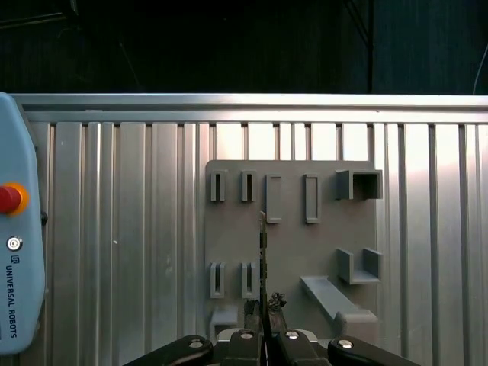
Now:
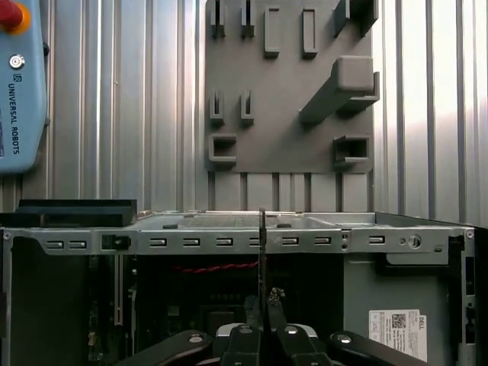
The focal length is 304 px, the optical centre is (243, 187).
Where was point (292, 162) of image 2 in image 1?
hidden
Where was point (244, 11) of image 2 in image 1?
[245, 186]
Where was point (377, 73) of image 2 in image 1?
[381, 256]
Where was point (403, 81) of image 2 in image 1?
[407, 241]
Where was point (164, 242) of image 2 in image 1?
out of view
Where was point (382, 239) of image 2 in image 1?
out of view
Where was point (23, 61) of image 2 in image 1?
[21, 242]
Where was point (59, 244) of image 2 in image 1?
out of view
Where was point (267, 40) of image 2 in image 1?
[268, 209]
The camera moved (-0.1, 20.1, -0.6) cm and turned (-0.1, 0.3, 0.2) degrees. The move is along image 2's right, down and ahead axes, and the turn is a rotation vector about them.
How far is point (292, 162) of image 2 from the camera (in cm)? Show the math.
In image 1: hidden, so can't triangulate
Depth by eye ≈ 36.9 cm
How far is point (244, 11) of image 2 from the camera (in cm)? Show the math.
In image 1: (245, 186)
Lens distortion: small
Corrected for the turn = (245, 186) rotated by (0.1, -0.3, -0.2) degrees = (243, 185)
Parallax in y = 185 - 11 = 174 px
Pixels from centre = 185 - 187 = -2 px
Depth = (focal length × move down - pixels from centre × move ahead) / parallax = (304 × 20.1 - (-2) × (-0.6)) / 174 = (6110.4 - 1.2) / 174 = 6109.2 / 174 = 35.1 cm
